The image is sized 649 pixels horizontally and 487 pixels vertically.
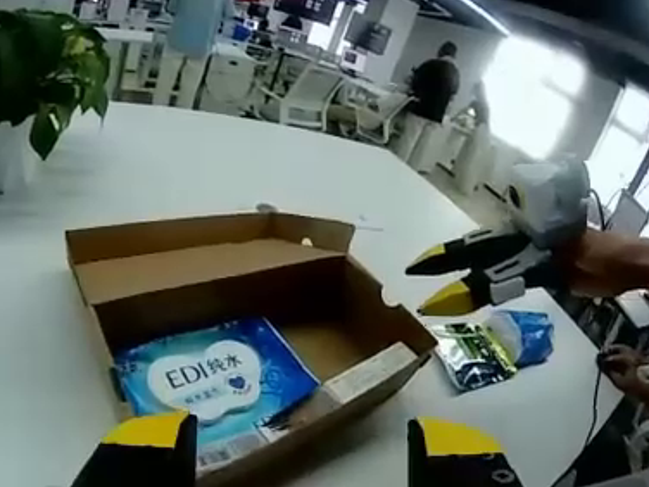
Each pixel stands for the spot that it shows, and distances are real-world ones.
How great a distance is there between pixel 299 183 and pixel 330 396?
568 millimetres

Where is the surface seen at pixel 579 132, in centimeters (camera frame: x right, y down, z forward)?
(319.7, -138.9, 357.6)

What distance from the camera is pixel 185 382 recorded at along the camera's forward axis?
0.277 m

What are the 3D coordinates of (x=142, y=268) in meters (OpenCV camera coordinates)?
(-0.186, 0.025, 0.339)

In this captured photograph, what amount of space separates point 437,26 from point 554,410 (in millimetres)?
6195

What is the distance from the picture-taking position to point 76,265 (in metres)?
0.337

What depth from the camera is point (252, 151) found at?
86.4cm

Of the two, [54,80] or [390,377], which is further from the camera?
[54,80]

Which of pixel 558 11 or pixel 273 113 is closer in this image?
pixel 273 113

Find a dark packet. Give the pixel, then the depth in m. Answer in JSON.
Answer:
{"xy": [473, 354], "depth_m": 0.496}

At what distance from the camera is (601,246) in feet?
0.890

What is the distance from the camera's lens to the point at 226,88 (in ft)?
9.201

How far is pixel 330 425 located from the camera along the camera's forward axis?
0.955 feet

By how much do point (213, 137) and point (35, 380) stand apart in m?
0.739

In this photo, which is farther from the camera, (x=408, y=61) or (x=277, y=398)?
(x=408, y=61)

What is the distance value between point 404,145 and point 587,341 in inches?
120.31

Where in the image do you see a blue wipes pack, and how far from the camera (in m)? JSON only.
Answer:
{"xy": [213, 382], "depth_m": 0.290}

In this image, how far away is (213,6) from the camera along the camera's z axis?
80.79 inches

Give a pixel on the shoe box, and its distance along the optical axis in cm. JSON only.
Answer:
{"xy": [226, 278], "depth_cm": 32.4}

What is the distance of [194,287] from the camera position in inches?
11.93
